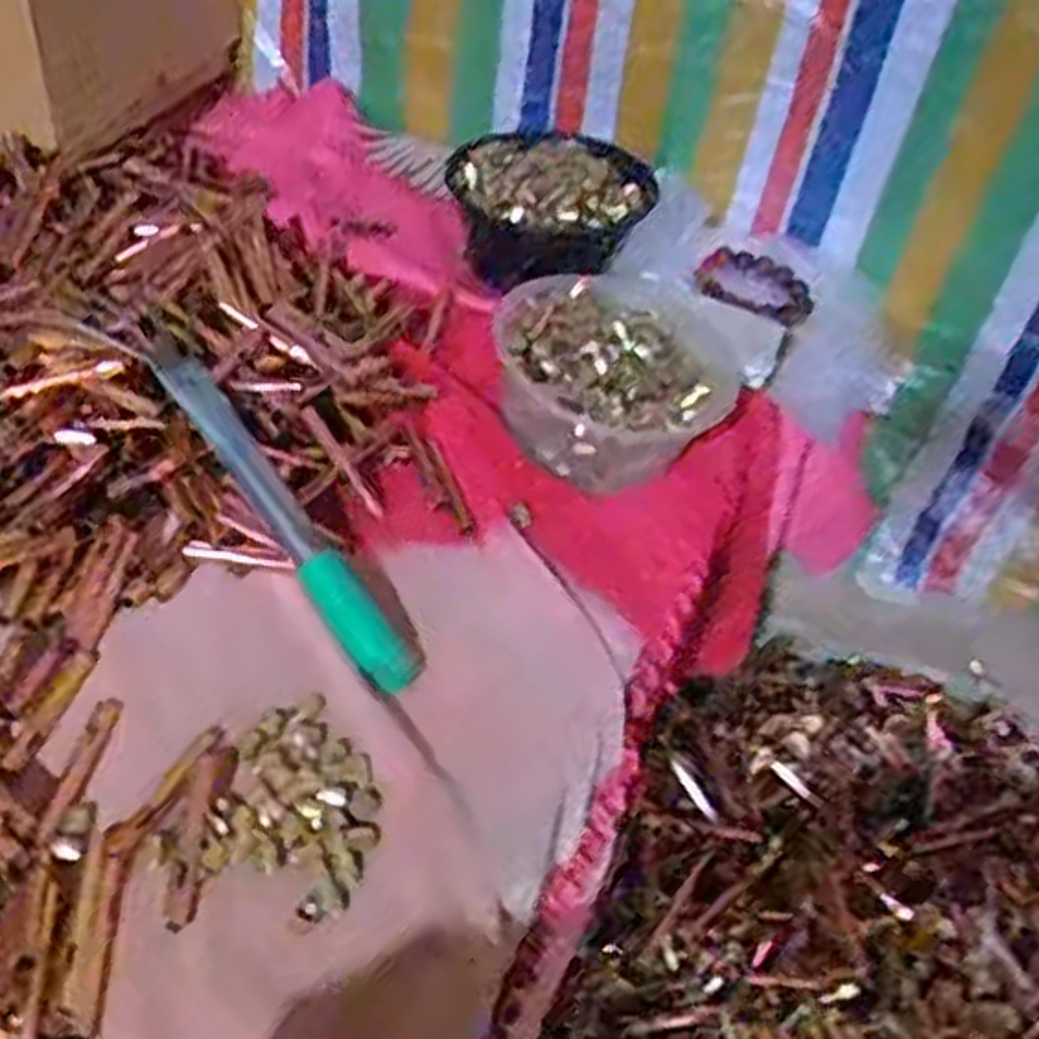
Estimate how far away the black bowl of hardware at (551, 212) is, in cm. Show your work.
Edges: (444, 185), (659, 185)
Real size across the line of sight ≈ 17.1 cm
Size in pixels = 659 − 444 = 215 px
Focal length ≈ 1180 px
Depth = focal length × real size / size in pixels = 1180 × 17.1 / 215 = 93.9 cm
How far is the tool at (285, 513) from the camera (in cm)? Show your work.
Edges: (156, 350), (406, 687)
Real size across the line of sight ≈ 24.3 cm
Size in pixels = √((406 − 156)² + (687 − 350)²) = 420 px
Depth = focal length × real size / size in pixels = 1180 × 24.3 / 420 = 68.3 cm
